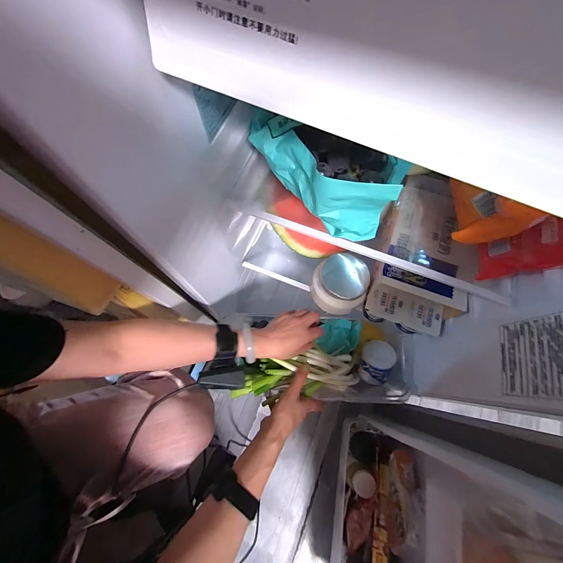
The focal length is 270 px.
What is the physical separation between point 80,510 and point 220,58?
59.1 cm

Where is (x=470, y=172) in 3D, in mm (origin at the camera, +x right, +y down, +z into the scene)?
(107, -62, 152)

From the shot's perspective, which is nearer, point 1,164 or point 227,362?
point 1,164

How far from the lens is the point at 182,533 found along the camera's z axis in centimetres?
32.0

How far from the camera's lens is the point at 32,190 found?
0.191 metres

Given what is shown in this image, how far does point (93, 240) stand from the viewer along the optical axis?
25.2cm

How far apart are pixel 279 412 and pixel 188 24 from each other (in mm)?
444

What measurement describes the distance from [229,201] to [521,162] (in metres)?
0.296

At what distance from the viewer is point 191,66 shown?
0.548 feet

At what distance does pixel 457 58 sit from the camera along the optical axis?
0.124 metres

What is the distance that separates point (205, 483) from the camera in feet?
1.249

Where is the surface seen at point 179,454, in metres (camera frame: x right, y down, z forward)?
(-0.146, 0.249, 0.384)

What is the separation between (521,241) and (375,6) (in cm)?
28.5

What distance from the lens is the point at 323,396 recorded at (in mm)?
501

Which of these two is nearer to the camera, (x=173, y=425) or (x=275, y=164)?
(x=275, y=164)

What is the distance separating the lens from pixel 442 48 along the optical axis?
0.123 m

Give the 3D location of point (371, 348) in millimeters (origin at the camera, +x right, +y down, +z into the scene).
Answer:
(181, 135, 538)

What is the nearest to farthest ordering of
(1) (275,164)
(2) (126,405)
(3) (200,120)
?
(3) (200,120), (1) (275,164), (2) (126,405)

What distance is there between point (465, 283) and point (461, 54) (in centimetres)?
26.7

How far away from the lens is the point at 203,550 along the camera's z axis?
0.978ft

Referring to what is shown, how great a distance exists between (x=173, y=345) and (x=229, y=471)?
0.623 ft

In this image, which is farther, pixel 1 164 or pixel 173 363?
pixel 173 363

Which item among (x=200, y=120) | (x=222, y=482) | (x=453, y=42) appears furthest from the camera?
(x=222, y=482)
